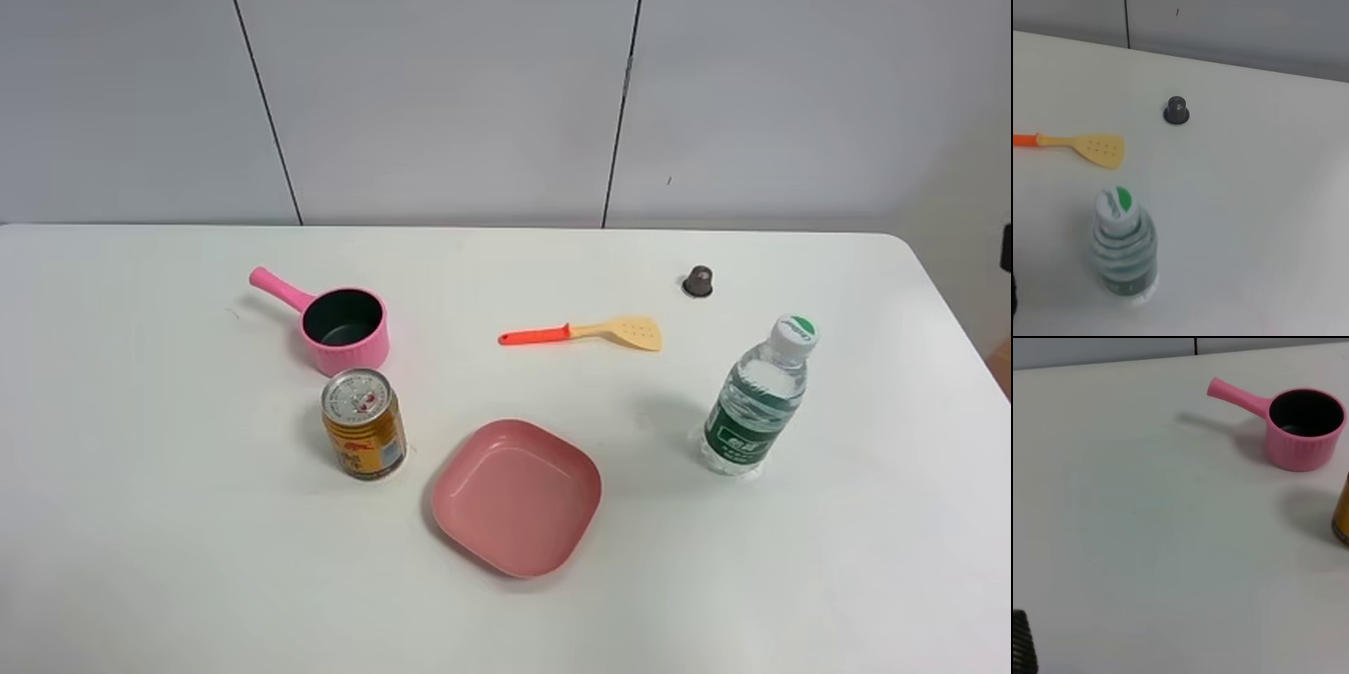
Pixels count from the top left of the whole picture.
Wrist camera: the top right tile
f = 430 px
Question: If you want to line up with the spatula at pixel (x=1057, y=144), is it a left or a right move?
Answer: left

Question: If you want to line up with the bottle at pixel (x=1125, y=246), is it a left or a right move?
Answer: left

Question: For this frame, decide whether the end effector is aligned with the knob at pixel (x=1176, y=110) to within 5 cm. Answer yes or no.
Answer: no

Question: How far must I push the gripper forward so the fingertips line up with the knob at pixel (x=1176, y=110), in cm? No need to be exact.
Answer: ~44 cm

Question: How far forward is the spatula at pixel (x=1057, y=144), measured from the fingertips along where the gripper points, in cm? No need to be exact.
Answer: ~40 cm

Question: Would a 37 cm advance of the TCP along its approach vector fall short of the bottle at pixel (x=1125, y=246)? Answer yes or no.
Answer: no

